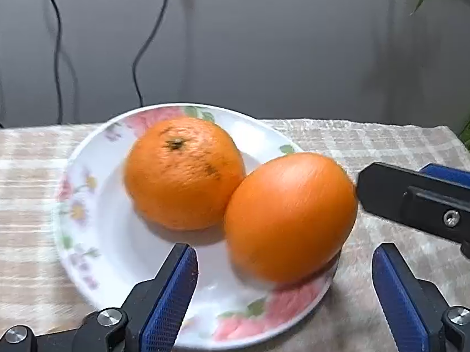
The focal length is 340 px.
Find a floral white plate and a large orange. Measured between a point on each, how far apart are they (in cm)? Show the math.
Floral white plate: at (108, 249), depth: about 17.2 cm
Large orange: at (290, 217), depth: about 16.1 cm
Gap in the image plane: about 10.6 cm
Depth gap = 17.2 - 16.1 = 1.1 cm
Straight-line distance = sqrt(gap in the image plane^2 + depth gap^2) = sqrt(10.6^2 + 1.1^2) = 10.7 cm
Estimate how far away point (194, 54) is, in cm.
43.3
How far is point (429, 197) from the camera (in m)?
0.099
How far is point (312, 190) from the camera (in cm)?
16.7
